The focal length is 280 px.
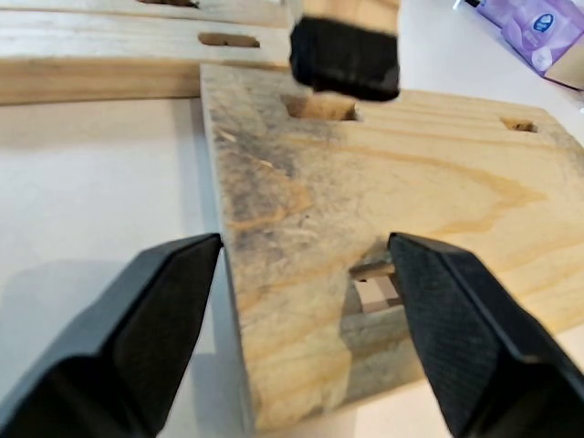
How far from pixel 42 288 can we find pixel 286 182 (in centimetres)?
8.3

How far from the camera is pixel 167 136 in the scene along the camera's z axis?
12.9 centimetres

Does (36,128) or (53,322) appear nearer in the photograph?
(53,322)

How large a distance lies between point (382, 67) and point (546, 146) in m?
0.143

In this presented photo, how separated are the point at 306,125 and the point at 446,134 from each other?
0.263 ft

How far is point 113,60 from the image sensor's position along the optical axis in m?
0.116

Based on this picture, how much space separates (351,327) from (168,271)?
0.174 ft

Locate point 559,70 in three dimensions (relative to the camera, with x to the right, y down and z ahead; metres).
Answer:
(0.339, -0.208, 0.348)

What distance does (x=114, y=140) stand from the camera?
0.120m

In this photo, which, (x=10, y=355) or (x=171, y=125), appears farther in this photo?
(x=171, y=125)

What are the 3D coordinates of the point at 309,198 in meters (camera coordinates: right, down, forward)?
(0.005, -0.012, 0.100)

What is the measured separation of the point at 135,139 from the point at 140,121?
0.039 feet

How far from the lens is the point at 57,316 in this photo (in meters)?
0.081

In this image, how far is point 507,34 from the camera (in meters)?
0.400

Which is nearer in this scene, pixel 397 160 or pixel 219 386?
pixel 219 386

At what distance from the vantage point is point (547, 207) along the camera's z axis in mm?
136

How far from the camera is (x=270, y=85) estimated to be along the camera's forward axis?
0.421 ft

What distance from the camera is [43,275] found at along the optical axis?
0.280ft

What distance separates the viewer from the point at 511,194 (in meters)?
0.134

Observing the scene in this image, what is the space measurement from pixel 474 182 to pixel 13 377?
18.0cm

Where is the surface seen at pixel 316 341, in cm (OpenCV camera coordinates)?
(0.6, 3.1, 7.8)
